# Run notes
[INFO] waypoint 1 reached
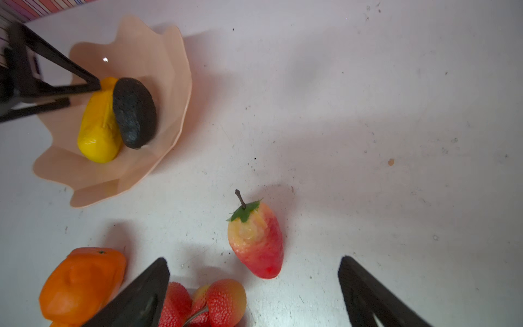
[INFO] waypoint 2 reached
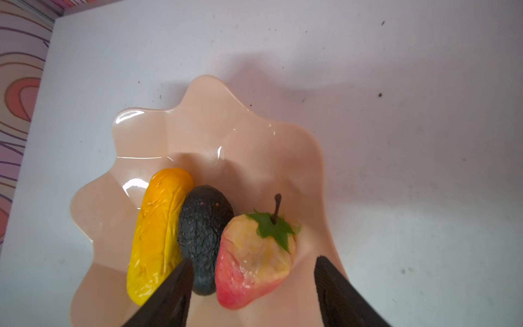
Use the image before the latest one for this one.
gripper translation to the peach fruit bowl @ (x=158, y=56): 14 cm left, 10 cm up and 26 cm forward
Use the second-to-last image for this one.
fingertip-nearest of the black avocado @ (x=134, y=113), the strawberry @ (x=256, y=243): the strawberry
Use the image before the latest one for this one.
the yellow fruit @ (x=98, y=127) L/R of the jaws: left
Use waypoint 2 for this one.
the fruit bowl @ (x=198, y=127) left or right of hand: left
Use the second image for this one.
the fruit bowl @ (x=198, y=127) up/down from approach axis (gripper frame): 3 cm up
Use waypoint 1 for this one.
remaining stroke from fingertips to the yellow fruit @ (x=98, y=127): 18 cm
